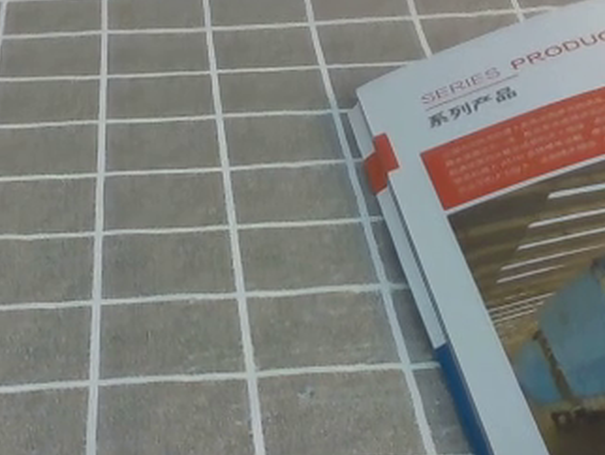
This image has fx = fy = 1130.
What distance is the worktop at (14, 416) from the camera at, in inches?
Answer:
About 13.5in.
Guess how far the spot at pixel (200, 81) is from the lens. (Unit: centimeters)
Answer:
That's 52.3cm.
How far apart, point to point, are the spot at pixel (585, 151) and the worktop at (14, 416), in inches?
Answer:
About 8.5in.
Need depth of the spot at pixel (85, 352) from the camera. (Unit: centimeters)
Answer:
About 36.6cm from the camera.
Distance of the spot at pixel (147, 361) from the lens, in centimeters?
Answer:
Maybe 36.4cm.
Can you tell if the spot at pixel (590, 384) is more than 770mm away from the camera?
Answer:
No
